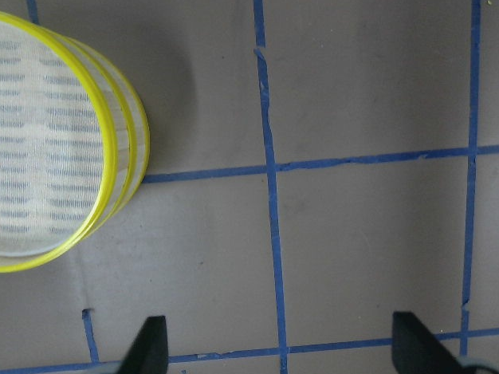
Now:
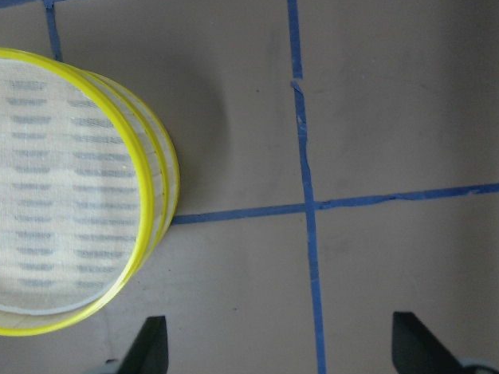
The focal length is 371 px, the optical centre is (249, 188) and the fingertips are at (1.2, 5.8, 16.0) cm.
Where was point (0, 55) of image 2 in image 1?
out of view
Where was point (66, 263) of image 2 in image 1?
[40, 211]
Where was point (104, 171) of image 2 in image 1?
[73, 126]
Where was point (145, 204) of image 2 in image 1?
[108, 155]
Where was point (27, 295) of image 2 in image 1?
[5, 239]
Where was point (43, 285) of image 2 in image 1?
[19, 231]
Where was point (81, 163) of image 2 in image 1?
[53, 119]
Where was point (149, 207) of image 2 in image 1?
[112, 159]
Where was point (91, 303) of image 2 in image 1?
[60, 245]
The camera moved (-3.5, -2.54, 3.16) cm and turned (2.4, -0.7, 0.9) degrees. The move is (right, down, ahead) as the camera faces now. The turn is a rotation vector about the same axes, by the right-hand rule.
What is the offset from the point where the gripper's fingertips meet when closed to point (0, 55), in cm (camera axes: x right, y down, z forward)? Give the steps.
Match in image 1: out of view, so can't triangulate
Depth by eye ~ 26.6 cm
Right of the camera ~ -18.0 cm
Down from the camera ~ -9.6 cm
Offset = (right, down, depth) - fingertips = (-18.0, -9.6, 26.6) - (1.2, 5.8, 16.0) = (-19.2, -15.4, 10.6) cm
Between the fingers? no
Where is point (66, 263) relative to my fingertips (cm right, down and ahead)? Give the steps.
Match in image 1: (40, 211)
Lens distortion: small
With the camera's turn undone = (40, 211) rotated by (-2.4, 0.7, -0.9) degrees = (46, 230)
Disparity in y = 230 - 263 = -33 px
Pixels from centre = 230 - 188 = 42 px
Depth = (focal length * move down - pixels from centre * move ahead) / disparity = (371 * (-2.54) - 42 * 3.16) / (-33) = (-942.34 - 132.72) / (-33) = -1075.06 / (-33) = 32.6 cm
Right of the camera = (x - centre x) * depth / focal length = (66 - 249) * 32.6 / 371 = -16.1 cm
Down from the camera = (y - centre y) * depth / focal length = (263 - 188) * 32.6 / 371 = 6.6 cm
Offset = (right, down, depth) - fingertips = (-16.1, 6.6, 32.6) - (1.2, 5.8, 16.0) = (-17.3, 0.8, 16.6) cm
Between the fingers? no
